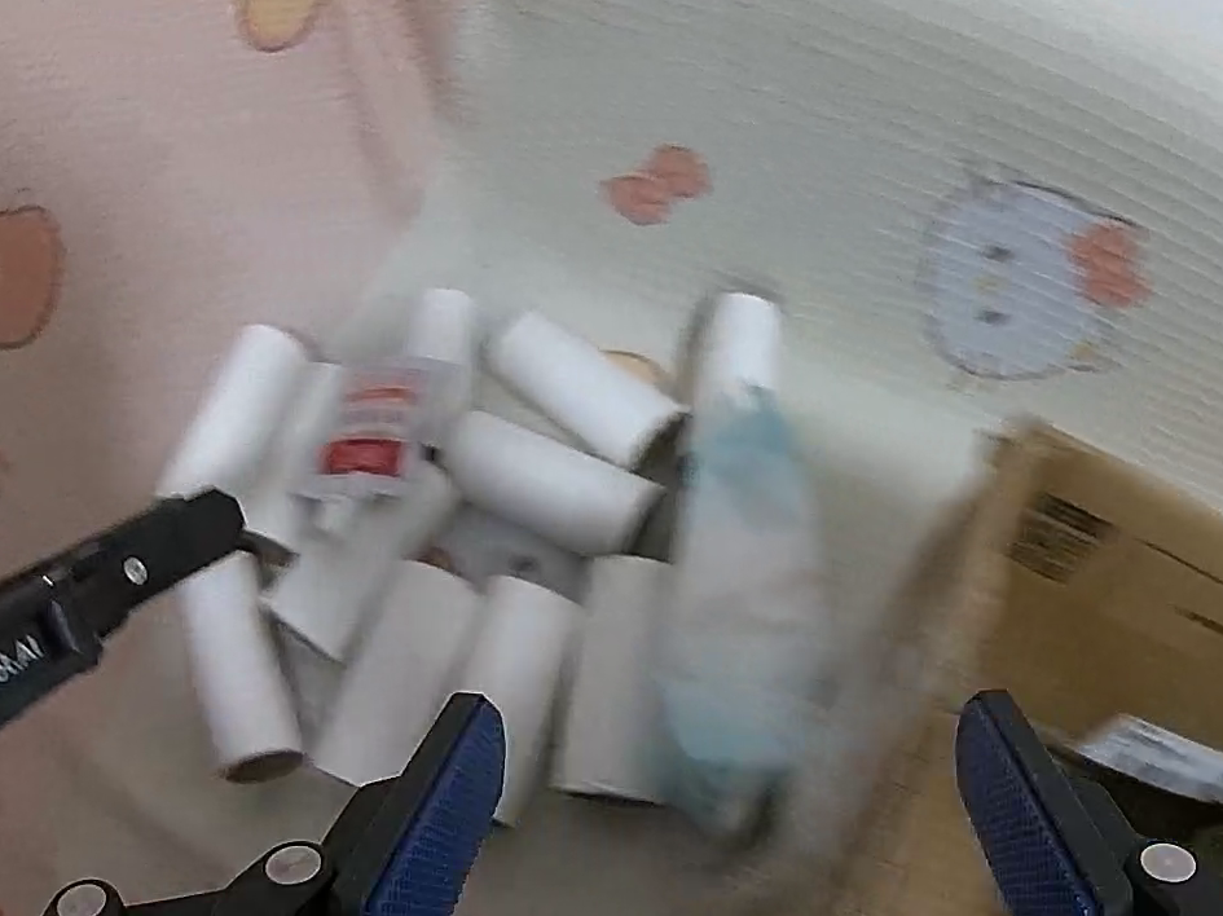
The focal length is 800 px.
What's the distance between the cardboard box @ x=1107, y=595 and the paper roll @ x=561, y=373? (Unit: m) Approx. 0.280 meters
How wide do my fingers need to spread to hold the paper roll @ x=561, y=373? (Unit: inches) Approx. 1.7 inches
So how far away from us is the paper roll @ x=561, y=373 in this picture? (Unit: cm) Approx. 39.3 centimeters
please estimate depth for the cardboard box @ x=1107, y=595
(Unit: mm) Approx. 208 millimeters
